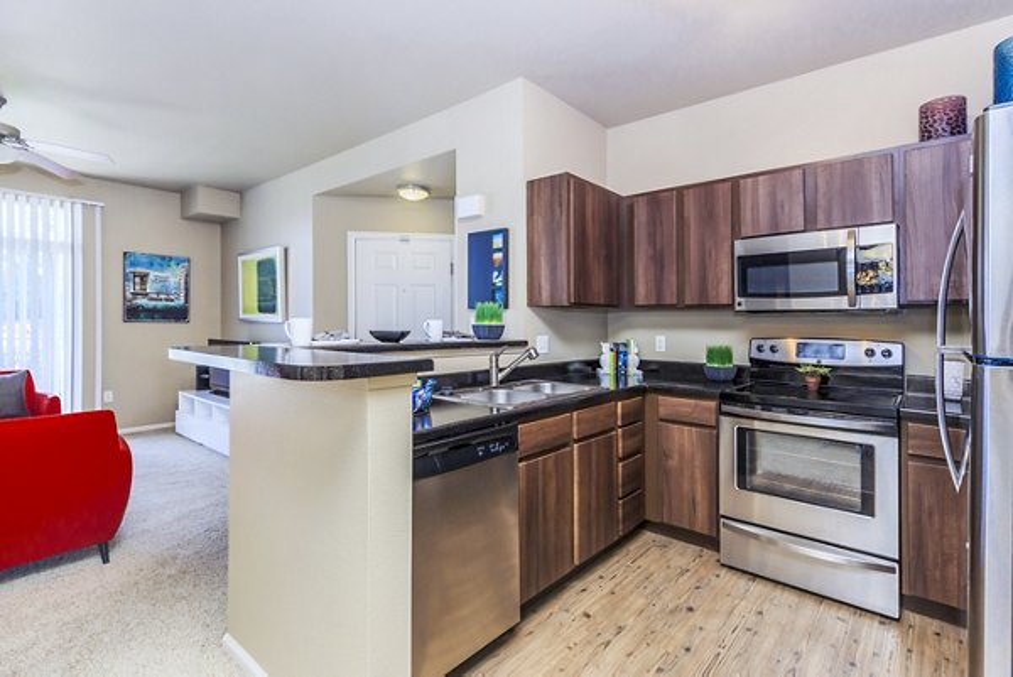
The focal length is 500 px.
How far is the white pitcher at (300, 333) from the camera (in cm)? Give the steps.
Edges: (299, 317), (299, 346)
Physical size: about 12.9 cm
Apparent size = 346 - 317 = 29 px
Distance from the camera = focal length * physical size / apparent size = 500 * 12.9 / 29 = 222.4 cm
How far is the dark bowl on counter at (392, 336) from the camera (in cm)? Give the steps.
Edges: (369, 333), (410, 334)
Physical size: about 21.9 cm
Apparent size = sqrt((410 - 369)^2 + (334 - 333)^2) = 41 px
Distance from the camera = focal length * physical size / apparent size = 500 * 21.9 / 41 = 267.1 cm
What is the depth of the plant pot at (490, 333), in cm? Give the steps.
Edges: (472, 330), (504, 331)
Physical size: about 19.5 cm
Apparent size = sqrt((504 - 472)^2 + (331 - 330)^2) = 32 px
Distance from the camera = focal length * physical size / apparent size = 500 * 19.5 / 32 = 304.7 cm
